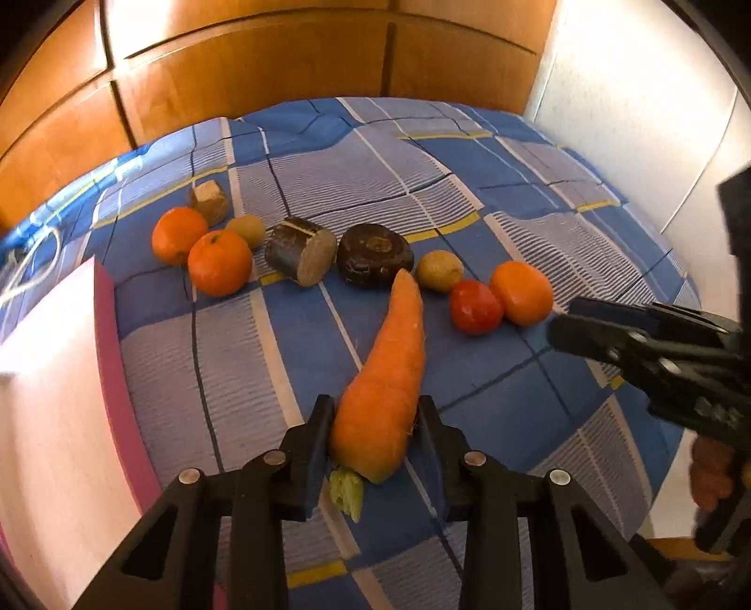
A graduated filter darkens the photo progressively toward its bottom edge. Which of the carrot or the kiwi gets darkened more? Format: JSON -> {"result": "the carrot"}
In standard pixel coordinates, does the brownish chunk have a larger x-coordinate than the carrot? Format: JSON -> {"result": "no"}
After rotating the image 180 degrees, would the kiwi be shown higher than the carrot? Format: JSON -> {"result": "no"}
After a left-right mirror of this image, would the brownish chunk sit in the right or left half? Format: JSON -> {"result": "right"}
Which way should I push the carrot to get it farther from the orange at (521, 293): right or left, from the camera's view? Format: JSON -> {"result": "left"}
